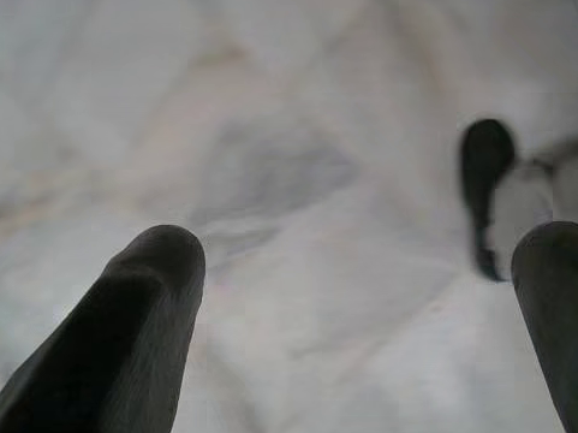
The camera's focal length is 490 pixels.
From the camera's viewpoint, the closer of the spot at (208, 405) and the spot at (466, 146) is the spot at (466, 146).
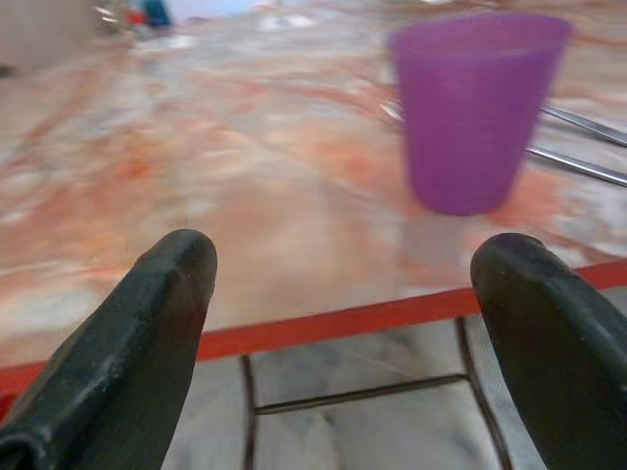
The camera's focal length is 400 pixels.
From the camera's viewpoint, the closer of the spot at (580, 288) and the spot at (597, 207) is the spot at (580, 288).
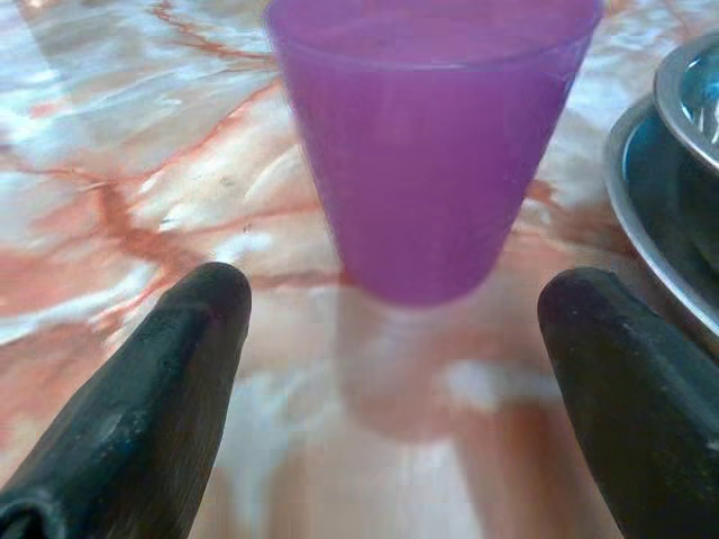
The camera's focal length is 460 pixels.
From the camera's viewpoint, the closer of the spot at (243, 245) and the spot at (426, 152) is the spot at (426, 152).
